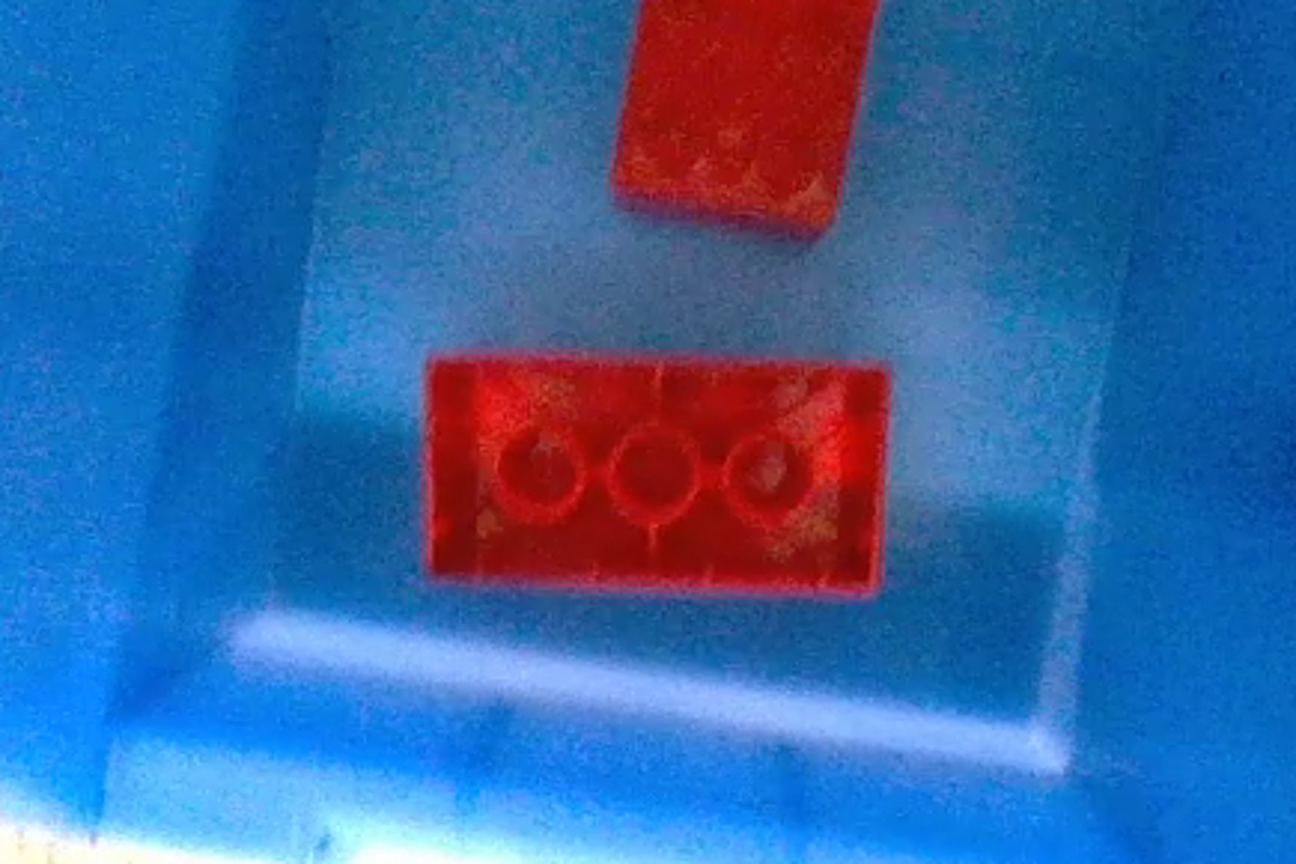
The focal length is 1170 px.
Question: I'm curious how long the red lego near (636, 475) is.
Answer: approx. 6.3 cm

Question: How wide is the red lego near (636, 475) where the fingers would close on it?
Answer: approx. 3.1 cm

